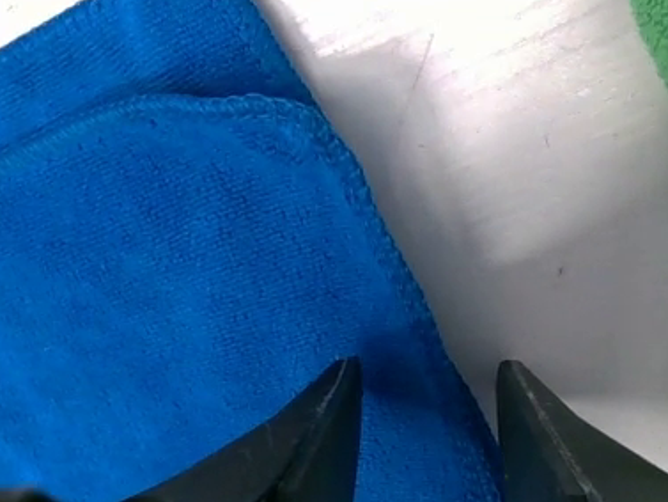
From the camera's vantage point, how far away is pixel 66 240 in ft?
0.58

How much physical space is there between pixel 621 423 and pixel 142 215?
11.5cm

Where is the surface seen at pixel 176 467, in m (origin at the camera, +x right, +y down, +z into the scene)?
(-0.042, 0.059, 0.194)

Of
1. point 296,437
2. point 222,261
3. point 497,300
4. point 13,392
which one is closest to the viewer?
point 296,437

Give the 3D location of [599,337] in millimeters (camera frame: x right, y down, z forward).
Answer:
(53, 17, 134)

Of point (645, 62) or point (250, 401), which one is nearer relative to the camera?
point (645, 62)

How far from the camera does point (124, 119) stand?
0.15 meters

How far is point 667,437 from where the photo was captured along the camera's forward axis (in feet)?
0.45

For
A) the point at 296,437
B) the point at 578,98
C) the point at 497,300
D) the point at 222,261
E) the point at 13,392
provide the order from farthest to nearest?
the point at 13,392, the point at 222,261, the point at 497,300, the point at 578,98, the point at 296,437

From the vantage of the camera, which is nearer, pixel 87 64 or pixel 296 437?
pixel 296 437

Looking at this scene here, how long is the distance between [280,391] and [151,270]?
1.64 inches

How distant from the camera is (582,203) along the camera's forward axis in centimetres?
12.6

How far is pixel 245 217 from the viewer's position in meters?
0.16

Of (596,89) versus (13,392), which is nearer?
(596,89)

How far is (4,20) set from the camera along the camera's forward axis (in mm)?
164

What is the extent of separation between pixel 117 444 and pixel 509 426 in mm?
120

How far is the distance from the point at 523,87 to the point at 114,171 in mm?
92

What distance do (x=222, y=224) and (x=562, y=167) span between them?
0.07 metres

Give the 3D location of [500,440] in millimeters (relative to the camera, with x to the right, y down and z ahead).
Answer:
(34, 39, 138)

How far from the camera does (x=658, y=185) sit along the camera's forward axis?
0.390 feet

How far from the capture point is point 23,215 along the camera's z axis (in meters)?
0.18

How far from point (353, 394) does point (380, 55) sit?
6.4 centimetres

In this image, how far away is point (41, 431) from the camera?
0.21 metres
